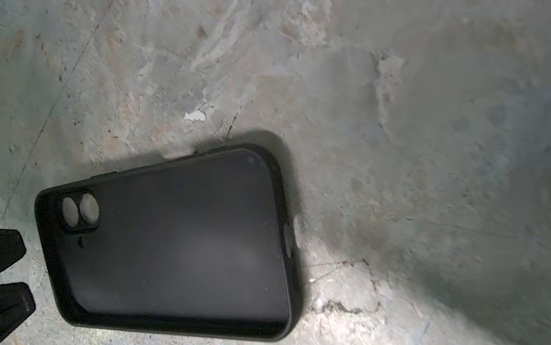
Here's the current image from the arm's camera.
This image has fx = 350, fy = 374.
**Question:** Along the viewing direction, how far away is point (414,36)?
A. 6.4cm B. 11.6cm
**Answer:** B.

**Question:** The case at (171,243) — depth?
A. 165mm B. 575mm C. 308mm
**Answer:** A.

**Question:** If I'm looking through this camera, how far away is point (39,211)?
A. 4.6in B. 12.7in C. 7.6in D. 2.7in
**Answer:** C.

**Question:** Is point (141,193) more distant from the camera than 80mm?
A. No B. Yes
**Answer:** B.

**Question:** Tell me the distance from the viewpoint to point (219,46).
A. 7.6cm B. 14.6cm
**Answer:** B.

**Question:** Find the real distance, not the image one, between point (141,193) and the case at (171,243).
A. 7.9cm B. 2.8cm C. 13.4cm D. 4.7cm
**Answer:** B.

